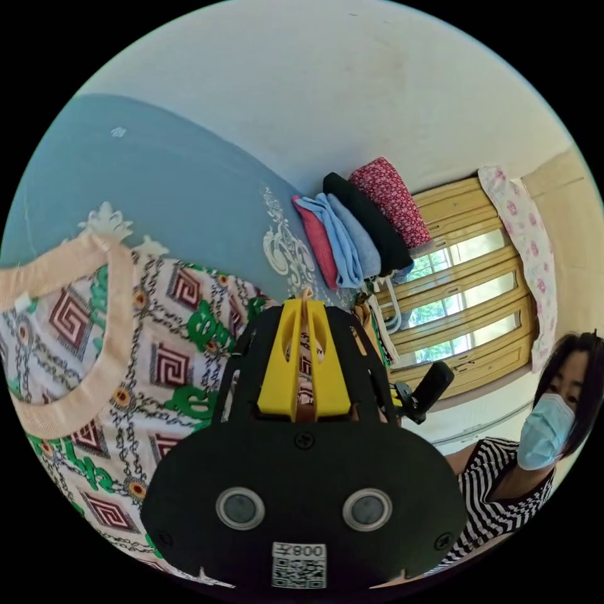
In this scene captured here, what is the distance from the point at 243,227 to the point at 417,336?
151.3 cm

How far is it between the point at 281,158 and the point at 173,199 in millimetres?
389

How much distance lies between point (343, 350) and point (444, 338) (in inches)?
62.83

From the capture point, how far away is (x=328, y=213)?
0.468 metres

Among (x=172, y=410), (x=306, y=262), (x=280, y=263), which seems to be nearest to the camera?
(x=172, y=410)

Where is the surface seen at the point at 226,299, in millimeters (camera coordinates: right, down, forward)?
(-89, -8, 188)

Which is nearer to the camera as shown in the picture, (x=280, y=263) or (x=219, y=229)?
(x=219, y=229)

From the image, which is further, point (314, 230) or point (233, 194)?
point (314, 230)

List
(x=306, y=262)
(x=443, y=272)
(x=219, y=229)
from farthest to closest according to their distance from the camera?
1. (x=443, y=272)
2. (x=306, y=262)
3. (x=219, y=229)

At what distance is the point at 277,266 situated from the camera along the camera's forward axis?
0.318 metres

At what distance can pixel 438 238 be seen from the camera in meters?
0.993

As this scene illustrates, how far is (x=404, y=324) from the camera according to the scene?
4.397 feet

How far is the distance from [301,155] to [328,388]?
0.571 m

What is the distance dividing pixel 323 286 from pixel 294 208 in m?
0.253

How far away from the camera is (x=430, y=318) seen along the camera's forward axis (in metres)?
1.231

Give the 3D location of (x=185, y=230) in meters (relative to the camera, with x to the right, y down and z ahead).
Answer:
(-0.129, -0.082, 0.155)

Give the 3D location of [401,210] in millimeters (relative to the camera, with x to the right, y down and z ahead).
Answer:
(277, -280, 432)

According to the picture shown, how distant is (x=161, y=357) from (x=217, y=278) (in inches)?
4.17

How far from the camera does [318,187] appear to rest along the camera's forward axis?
55.9cm

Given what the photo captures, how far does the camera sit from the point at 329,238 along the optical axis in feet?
1.566

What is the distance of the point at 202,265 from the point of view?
17.2 centimetres

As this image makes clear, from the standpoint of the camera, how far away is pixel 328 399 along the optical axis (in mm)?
64

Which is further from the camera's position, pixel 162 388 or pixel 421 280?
pixel 421 280
